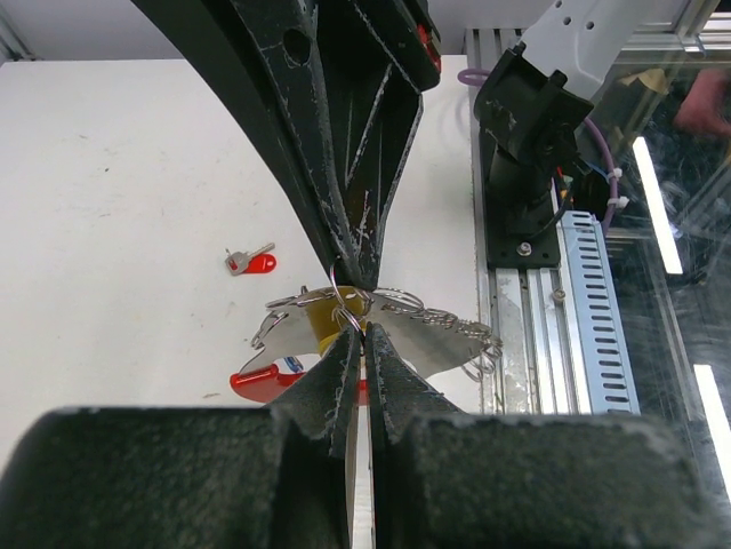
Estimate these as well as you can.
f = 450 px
Prompt: Please report the distance between the lens and pixel 165,127.
a: 89.4 in
b: 22.7 in
c: 45.0 in
Response: b

Prompt: How far does pixel 153,98 lie from the point of view of this shot?
a: 146.0 in
b: 23.9 in
c: 79.9 in
d: 43.7 in
Response: b

Prompt: In this picture, how far from the camera is pixel 362,151?
a: 4.3 in
b: 6.0 in
Response: b

Prompt: Roughly how far is pixel 362,151 from pixel 713,166 in the actual scene?
a: 20.2 in
b: 14.4 in
c: 28.3 in
d: 39.7 in
Response: a

Prompt: From where the camera stands, is pixel 540,104 or pixel 713,166 closer?
a: pixel 540,104
b: pixel 713,166
Response: a

Prompt: What's the depth to pixel 396,197?
a: 9.7 in
b: 2.5 in
c: 19.3 in
d: 4.9 in
Response: c

Prompt: What distance separates pixel 150,331 from the camera?
a: 27.2 in
b: 71.2 in
c: 16.8 in
d: 44.0 in
Response: c

